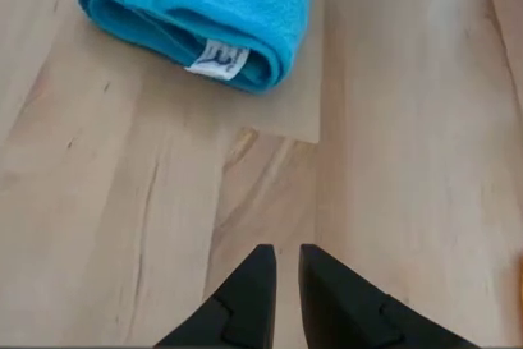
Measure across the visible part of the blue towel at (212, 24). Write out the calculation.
Actual span ≈ 10.6 cm
Edge pixels: (97, 24), (307, 24)
Span in the image = 307 - 97 = 210 px
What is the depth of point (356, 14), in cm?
26.9
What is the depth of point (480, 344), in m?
0.184
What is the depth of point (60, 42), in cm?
20.1
